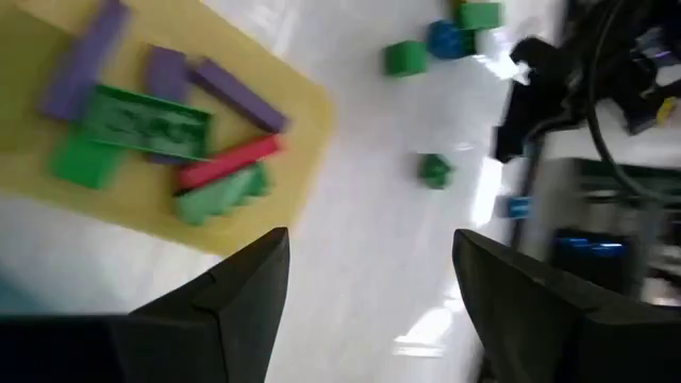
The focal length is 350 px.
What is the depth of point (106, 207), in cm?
22.7
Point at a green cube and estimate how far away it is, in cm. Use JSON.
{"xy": [405, 53], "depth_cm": 34.6}
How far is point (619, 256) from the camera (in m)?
2.45
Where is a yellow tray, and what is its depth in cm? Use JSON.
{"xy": [176, 25], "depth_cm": 24.4}
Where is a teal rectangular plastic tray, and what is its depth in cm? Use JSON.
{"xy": [131, 120], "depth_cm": 20.5}
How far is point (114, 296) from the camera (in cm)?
23.4
